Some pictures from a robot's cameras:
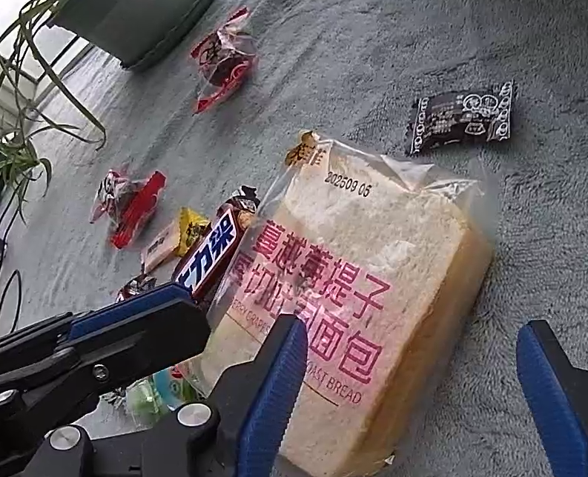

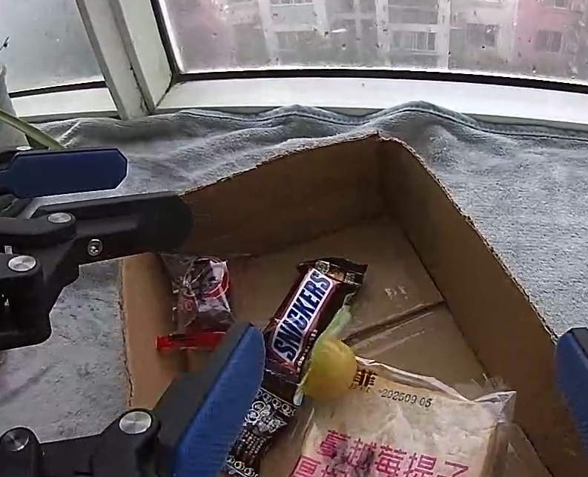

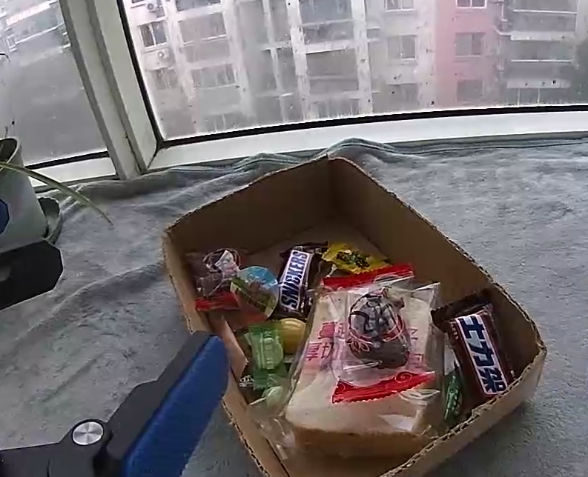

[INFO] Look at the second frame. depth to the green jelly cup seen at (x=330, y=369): 186 mm
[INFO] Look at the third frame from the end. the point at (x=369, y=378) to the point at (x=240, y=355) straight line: 56 mm
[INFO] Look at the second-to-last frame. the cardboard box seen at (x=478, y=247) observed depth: 198 mm
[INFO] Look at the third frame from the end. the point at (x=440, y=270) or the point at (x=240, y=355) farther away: the point at (x=240, y=355)
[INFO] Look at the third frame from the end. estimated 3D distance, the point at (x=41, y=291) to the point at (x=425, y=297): 417 mm
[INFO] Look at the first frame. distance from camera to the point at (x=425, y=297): 122 mm
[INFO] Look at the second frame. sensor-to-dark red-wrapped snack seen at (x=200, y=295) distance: 235 mm
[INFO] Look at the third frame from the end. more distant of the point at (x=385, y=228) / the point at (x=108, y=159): the point at (x=108, y=159)
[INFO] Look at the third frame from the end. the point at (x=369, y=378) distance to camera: 123 mm
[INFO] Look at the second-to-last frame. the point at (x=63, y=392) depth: 258 mm
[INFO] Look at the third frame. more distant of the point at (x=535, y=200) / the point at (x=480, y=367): the point at (x=535, y=200)
